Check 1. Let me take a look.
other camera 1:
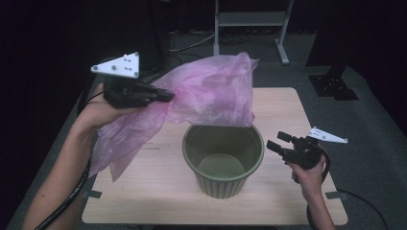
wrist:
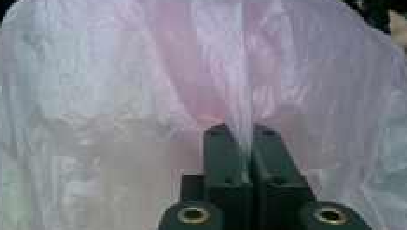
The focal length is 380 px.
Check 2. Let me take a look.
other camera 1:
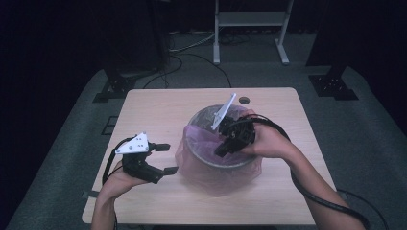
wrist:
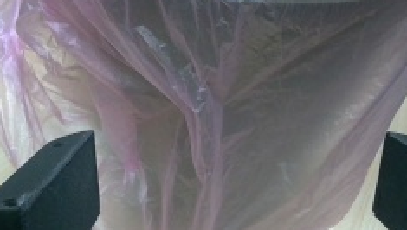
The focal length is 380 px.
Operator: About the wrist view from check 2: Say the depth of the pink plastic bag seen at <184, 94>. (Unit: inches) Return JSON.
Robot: {"result_in": 4.3}
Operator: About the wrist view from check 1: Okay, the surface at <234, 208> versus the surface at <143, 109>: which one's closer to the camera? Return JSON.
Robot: {"result": "surface at <234, 208>"}
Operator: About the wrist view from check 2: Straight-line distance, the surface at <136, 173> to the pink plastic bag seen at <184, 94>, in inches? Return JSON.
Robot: {"result_in": 2.3}
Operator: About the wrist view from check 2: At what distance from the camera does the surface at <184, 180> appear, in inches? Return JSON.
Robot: {"result_in": 6.0}
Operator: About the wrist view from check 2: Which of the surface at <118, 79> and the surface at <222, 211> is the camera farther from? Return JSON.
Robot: {"result": "surface at <222, 211>"}
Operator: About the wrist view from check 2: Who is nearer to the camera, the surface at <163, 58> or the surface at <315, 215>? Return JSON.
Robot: {"result": "surface at <163, 58>"}
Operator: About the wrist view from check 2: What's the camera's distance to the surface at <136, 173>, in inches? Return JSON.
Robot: {"result_in": 6.1}
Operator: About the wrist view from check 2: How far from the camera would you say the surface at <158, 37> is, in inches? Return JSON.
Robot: {"result_in": 3.9}
